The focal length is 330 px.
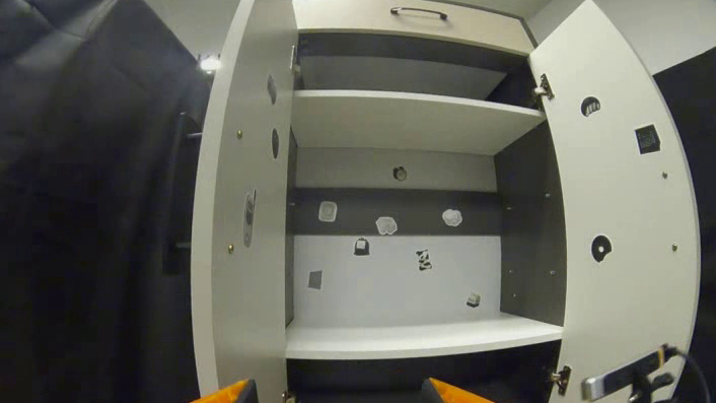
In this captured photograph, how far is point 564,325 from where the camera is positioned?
40.9 centimetres

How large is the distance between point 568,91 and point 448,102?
21.6 cm

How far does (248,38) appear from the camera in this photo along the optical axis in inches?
9.21

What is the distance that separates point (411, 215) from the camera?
71.3 cm

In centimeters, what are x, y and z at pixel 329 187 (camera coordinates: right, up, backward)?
(-6.2, 3.6, -70.3)

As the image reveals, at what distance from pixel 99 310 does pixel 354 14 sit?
2.867 ft

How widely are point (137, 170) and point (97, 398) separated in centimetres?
66.1

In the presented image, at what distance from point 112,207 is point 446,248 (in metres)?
0.792

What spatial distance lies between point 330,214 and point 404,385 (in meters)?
0.464

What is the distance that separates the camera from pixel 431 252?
0.700 metres

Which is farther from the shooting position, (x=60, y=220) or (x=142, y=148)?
(x=142, y=148)

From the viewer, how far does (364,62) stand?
2.064 ft

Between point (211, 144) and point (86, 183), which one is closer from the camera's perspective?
point (211, 144)

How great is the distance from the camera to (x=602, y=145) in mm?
361

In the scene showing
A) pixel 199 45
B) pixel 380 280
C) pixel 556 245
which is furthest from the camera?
pixel 199 45

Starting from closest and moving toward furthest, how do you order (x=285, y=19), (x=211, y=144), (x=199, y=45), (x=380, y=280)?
(x=211, y=144), (x=285, y=19), (x=380, y=280), (x=199, y=45)

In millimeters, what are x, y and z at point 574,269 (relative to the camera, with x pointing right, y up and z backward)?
(344, -108, -417)

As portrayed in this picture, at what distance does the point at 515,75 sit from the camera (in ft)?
1.976

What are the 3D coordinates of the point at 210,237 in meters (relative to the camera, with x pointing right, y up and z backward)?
(-0.088, -0.022, -0.177)

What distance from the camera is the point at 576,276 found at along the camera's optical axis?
40.8 centimetres

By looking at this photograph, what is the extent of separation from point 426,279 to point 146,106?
2.974ft

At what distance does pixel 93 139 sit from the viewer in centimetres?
51.6
